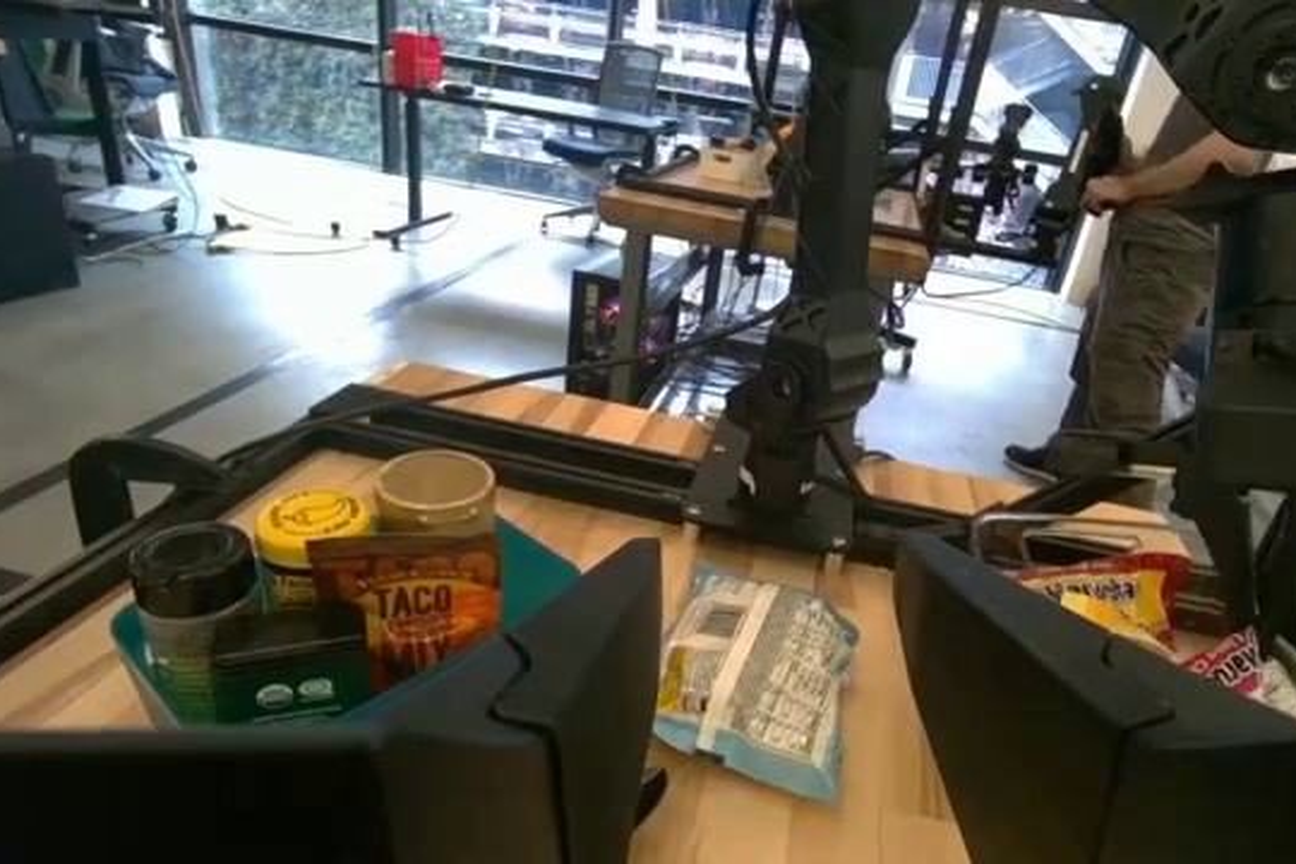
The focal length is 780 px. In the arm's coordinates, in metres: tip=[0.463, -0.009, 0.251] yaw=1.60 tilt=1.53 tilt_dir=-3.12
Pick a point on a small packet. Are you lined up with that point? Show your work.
Small packet: pixel (1134, 579)
Going straight down, the gripper lands: below the picture
Gap right in the picture ~ 0.263 m
Gap up in the picture ~ 0.302 m
Picture right, in the arm's axes = (cos(yaw), sin(yaw)) = (cos(1.60), sin(1.60)) = (-0.029, 1.000)
Picture up, in the arm's axes = (-sin(yaw), cos(yaw)) = (-1.000, -0.029)
Move = gap right * picture right + gap up * picture up = 0.263 * (-0.029, 1.000) + 0.302 * (-1.000, -0.029) = (-0.310, 0.254) m
Goal = tip + move = (0.463, -0.009) + (-0.310, 0.254) = (0.153, 0.245) m
Length of the move = sqrt((-0.310)**2 + 0.254**2) = 0.401 m
Lined up (within 0.02 m)? 0.401 >= 0.02, so no
